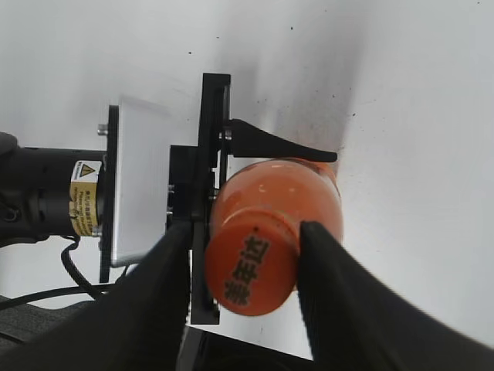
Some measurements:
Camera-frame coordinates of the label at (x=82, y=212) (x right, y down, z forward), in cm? (-9.5, 2.4, 21.9)
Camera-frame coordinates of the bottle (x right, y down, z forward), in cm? (0.5, 2.0, 11.3)
